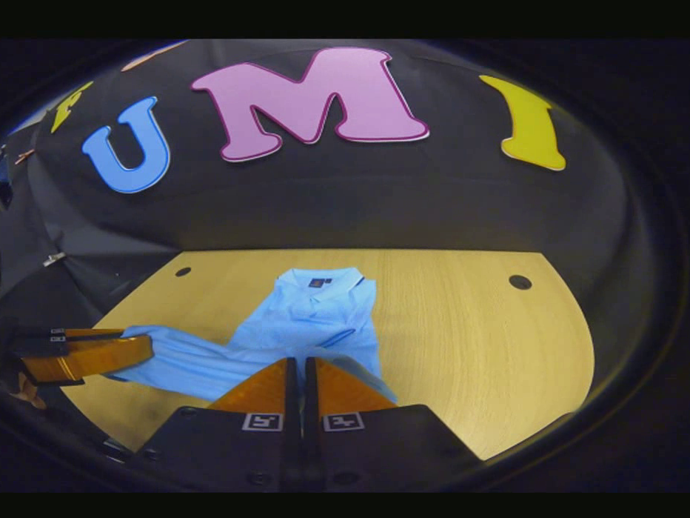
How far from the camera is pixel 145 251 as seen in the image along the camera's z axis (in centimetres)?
54.2

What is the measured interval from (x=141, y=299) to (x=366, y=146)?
776 mm

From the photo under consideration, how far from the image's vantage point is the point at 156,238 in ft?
1.751

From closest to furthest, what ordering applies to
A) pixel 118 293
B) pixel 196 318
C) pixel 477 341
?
1. pixel 477 341
2. pixel 196 318
3. pixel 118 293

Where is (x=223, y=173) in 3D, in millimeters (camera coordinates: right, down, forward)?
(-249, -224, 402)

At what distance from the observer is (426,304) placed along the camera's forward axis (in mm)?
407

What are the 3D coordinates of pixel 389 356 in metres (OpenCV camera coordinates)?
(0.076, 0.165, 0.309)

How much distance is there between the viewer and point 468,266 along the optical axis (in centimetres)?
50.6

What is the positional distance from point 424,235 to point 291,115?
0.413 m

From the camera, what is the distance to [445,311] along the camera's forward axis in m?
0.383

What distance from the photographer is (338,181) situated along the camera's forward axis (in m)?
0.428

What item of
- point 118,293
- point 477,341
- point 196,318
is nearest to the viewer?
point 477,341

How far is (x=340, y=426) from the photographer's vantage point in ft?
0.191

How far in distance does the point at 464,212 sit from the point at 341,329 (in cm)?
39.5

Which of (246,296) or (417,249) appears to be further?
(417,249)

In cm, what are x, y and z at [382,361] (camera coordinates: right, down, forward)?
(6.4, 17.1, 30.4)

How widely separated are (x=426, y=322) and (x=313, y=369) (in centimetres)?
30.3

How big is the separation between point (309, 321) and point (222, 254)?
0.428 meters

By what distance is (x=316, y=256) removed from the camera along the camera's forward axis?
58.5cm

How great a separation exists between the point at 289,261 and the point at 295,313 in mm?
210

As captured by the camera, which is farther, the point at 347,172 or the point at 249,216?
the point at 249,216

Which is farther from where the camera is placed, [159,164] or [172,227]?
[172,227]

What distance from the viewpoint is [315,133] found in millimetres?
330
